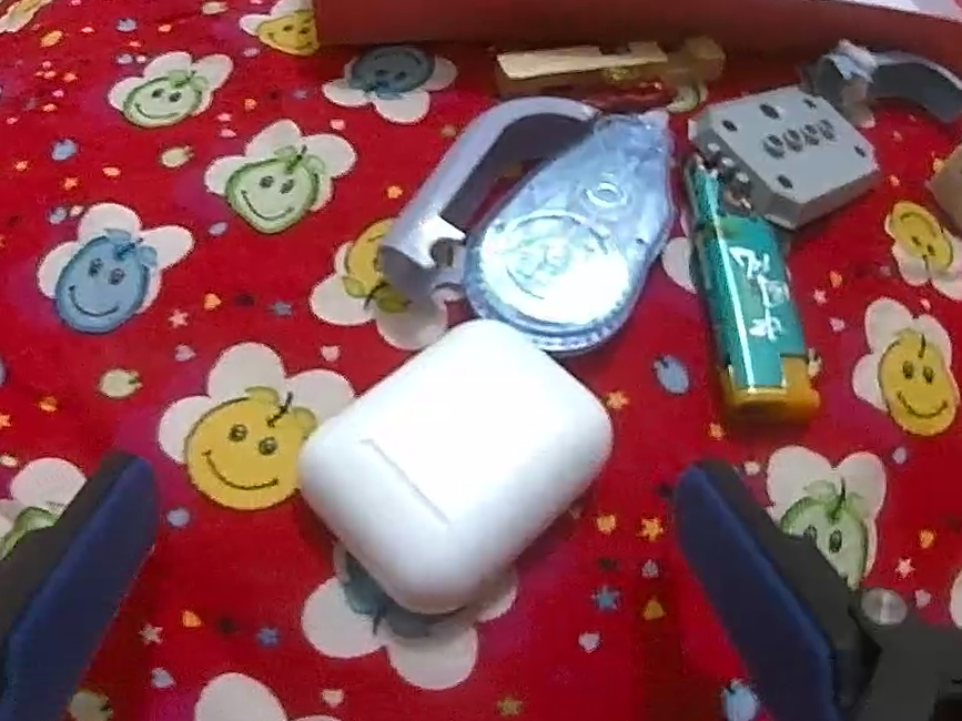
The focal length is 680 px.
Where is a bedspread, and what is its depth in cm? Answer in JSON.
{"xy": [241, 625], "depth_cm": 11.3}
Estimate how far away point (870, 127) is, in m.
0.193
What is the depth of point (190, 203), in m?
0.175
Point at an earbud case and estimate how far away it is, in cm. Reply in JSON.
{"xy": [457, 475], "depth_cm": 11.4}
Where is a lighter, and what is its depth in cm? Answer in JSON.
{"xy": [757, 314], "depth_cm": 14.1}
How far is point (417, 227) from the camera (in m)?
0.150
